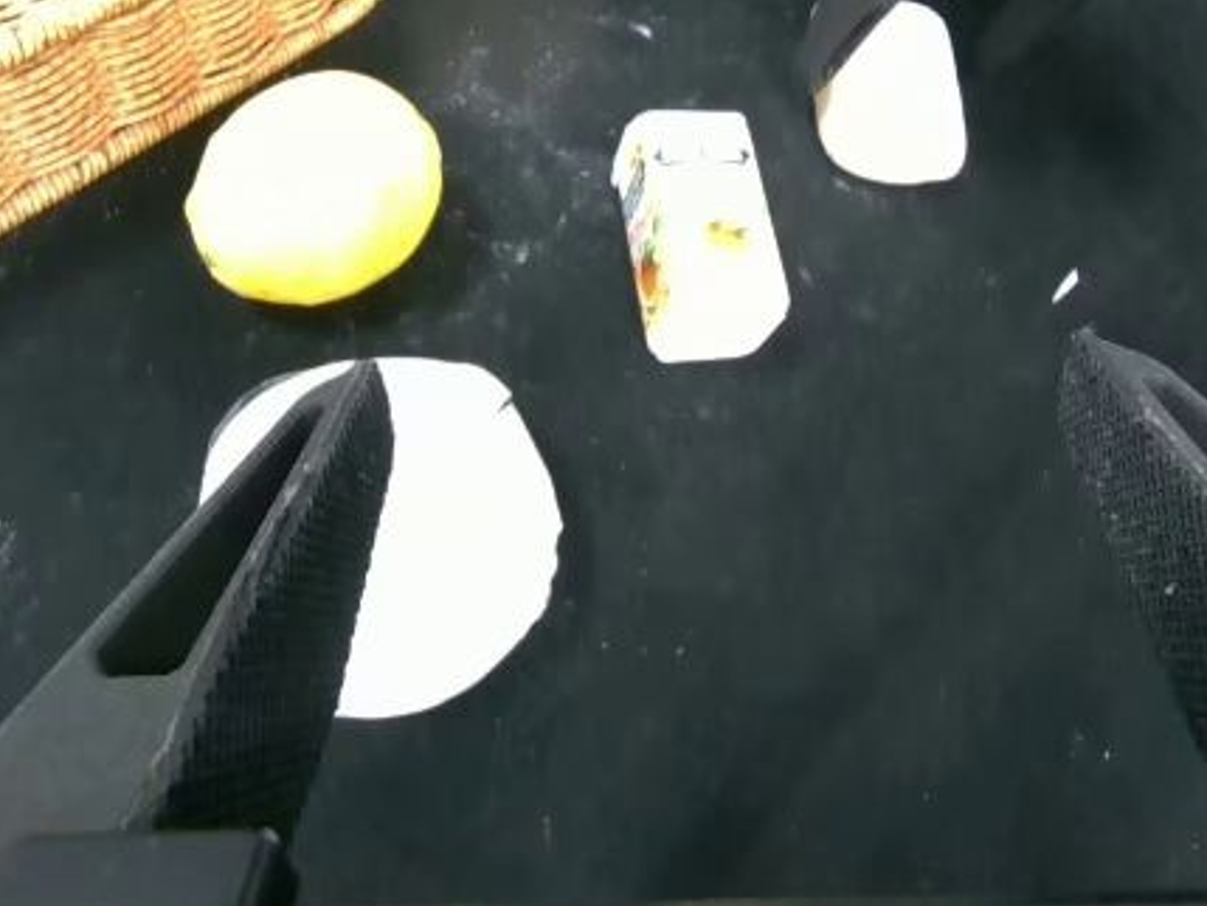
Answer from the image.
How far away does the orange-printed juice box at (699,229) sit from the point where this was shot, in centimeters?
Estimated at 30.5 cm.
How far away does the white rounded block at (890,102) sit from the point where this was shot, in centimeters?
Estimated at 38.2 cm.
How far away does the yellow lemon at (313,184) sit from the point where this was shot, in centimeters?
Estimated at 26.6 cm.
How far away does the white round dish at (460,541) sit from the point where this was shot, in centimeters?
Estimated at 26.4 cm.
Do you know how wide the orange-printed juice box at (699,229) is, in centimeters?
That'd be about 5.1 cm.
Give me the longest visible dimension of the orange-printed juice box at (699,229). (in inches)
It's 3.5 in long.
